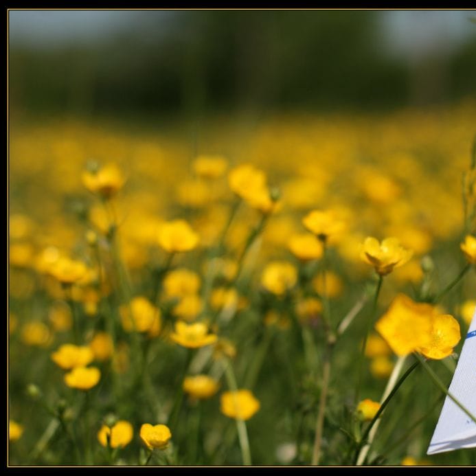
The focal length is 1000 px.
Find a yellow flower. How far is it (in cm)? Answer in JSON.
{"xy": [406, 325], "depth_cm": 41.6}
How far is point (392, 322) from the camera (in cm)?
41.7
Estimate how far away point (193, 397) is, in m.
0.599
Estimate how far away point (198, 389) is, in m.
0.590
